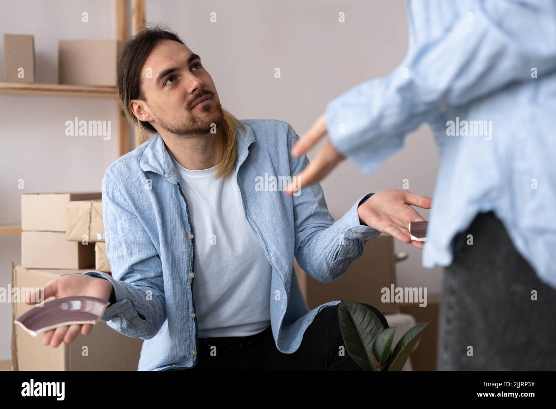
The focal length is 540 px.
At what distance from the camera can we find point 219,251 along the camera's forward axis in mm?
1352

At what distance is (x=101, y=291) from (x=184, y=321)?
337mm

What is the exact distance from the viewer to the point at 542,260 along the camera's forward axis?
0.49 metres

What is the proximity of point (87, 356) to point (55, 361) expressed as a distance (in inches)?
3.7

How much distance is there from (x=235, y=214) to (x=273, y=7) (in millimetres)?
1453

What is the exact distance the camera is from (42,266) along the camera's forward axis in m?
1.86

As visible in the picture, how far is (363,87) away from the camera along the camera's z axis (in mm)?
545

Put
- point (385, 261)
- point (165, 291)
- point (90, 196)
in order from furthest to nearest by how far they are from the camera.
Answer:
1. point (385, 261)
2. point (90, 196)
3. point (165, 291)

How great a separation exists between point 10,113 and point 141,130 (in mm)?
842

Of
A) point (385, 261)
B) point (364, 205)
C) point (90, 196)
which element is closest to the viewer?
point (364, 205)

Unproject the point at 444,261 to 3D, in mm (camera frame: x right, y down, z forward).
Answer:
(163, 56, 533)

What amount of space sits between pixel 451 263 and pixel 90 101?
6.53ft

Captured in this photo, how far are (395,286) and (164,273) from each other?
4.73ft

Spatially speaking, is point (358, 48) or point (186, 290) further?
point (358, 48)

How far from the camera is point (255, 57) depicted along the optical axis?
8.11 feet

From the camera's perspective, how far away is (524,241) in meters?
0.50

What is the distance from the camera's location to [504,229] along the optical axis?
0.52m

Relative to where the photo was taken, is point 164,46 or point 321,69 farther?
point 321,69

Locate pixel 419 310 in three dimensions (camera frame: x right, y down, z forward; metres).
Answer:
(0.65, 0.49, 2.49)

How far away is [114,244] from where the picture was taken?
1.29 metres

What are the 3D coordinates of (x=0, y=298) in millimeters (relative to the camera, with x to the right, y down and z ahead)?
(-1120, 381, 2191)

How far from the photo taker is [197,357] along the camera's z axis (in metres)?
1.27

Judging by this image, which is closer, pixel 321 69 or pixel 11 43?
pixel 11 43
